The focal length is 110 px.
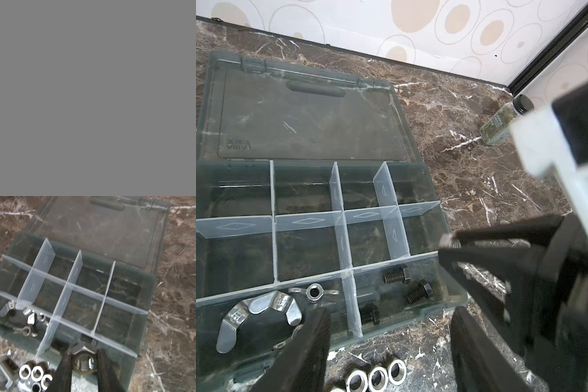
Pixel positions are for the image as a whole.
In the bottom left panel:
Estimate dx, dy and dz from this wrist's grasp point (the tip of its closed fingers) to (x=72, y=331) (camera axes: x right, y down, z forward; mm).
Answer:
(-41, 25, 135)

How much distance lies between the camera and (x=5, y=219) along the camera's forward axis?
0.28 metres

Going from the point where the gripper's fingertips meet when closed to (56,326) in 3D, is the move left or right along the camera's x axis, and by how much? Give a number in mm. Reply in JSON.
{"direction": "left", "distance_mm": 73}

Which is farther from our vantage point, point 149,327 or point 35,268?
point 149,327

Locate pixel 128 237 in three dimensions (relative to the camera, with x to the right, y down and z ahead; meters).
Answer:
(0.072, -0.130, 0.280)

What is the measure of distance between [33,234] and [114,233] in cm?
19.0

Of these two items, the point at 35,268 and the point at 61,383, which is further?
the point at 35,268

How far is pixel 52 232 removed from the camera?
275mm

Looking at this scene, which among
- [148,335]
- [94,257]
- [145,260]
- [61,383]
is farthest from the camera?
[145,260]

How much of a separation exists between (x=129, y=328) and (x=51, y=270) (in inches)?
8.29

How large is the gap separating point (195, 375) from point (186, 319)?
94 millimetres

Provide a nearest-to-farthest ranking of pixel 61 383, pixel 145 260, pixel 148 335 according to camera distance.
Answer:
pixel 61 383, pixel 148 335, pixel 145 260

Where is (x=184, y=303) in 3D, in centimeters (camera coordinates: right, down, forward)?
(17.7, 1.8, 25.4)

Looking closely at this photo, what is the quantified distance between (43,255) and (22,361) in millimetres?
211

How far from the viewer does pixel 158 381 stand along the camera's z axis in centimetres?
22.2

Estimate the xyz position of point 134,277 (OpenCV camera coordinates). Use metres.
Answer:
(0.072, -0.032, 0.236)

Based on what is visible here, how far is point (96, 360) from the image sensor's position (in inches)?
3.53

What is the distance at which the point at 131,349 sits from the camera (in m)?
0.20

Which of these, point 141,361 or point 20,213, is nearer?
point 141,361

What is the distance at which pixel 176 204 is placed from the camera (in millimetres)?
304

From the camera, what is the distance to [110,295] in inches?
9.75

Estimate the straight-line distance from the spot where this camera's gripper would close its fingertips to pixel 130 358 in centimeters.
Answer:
13.0

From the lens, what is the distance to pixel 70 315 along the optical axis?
0.770ft

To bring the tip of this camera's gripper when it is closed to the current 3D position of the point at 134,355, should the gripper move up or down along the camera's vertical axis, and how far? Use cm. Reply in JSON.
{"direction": "down", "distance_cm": 3.6}

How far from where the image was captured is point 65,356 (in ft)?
0.27

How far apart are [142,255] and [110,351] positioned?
0.689 ft

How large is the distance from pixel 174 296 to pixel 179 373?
13.7 cm
